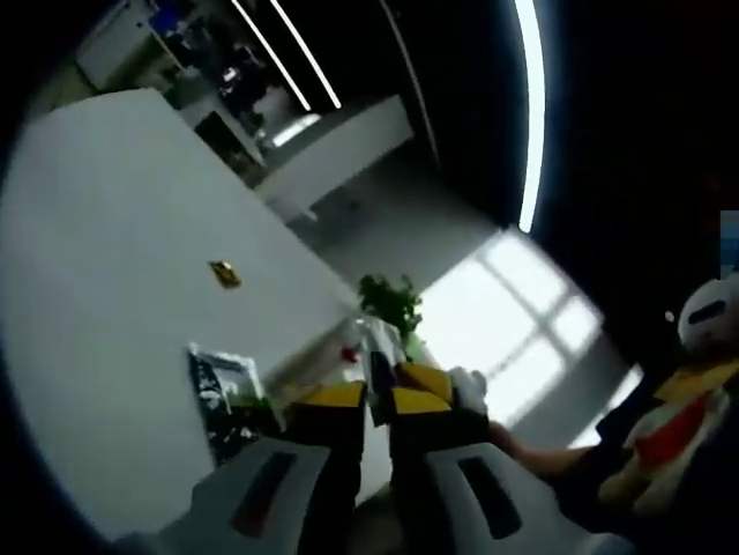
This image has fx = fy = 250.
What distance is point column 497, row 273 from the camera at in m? 2.55 meters
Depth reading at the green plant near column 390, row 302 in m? 1.11 meters
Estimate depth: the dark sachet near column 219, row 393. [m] 0.22 meters
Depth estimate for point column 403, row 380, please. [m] 0.14 meters
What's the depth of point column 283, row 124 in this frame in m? 3.89 meters
